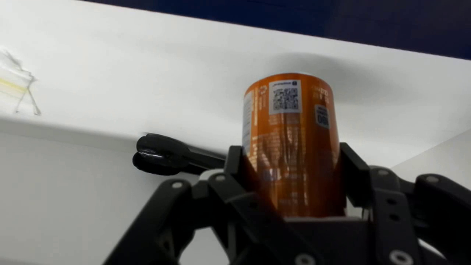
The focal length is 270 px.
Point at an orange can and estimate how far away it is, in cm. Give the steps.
Pixel: (289, 121)
Edges: (243, 149), (338, 142)
Size in the image = sqrt((338 - 243)**2 + (149 - 142)**2) = 95 px
Physical size ~ 5.2 cm
Depth = focal length * physical size / size in the image = 270 * 5.2 / 95 = 14.8 cm
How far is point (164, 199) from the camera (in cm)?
10.6
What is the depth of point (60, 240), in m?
0.388
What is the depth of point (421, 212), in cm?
11.8
